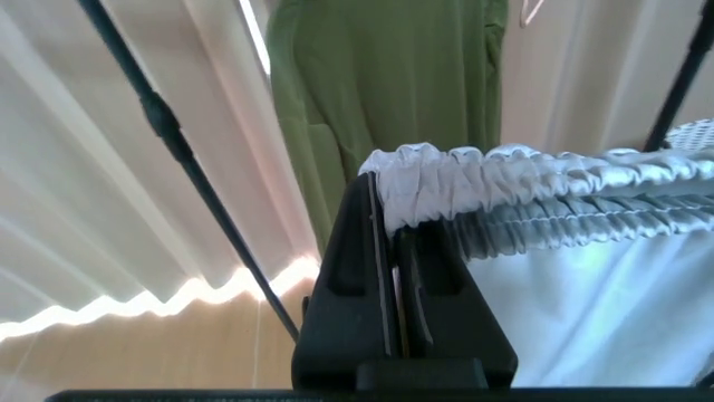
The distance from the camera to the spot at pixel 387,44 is 19.2 inches.
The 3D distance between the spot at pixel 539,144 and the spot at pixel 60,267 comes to 55.2 inches.
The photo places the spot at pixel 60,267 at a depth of 42.5 inches.
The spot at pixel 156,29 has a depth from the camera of 24.9 inches.
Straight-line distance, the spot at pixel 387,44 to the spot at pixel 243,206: 24.1 inches.
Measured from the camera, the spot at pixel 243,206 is 37.3 inches away.
